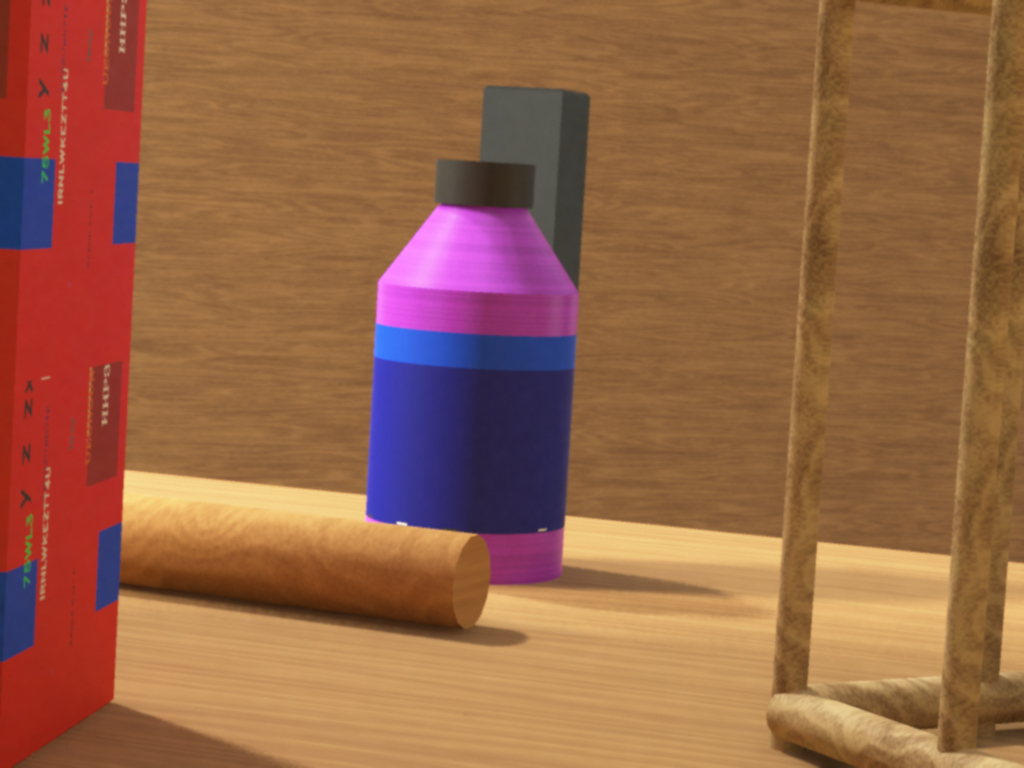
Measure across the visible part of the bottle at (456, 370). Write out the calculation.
True span ≈ 5.9 cm
Endpoints: (374, 366), (573, 378)
Span in the image = √((573 − 374)² + (378 − 366)²) = 199 px
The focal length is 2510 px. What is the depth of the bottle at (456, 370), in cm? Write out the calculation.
Depth = focal length × true span ÷ span in the image = 2510 × 5.9 ÷ 199 = 74.4 cm
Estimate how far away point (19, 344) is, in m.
0.468
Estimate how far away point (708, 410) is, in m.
4.453
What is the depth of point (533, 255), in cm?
73.8
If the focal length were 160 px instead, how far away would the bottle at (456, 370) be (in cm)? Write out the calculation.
Depth = focal length × true span ÷ span in the image = 160 × 5.9 ÷ 199 = 4.7 cm
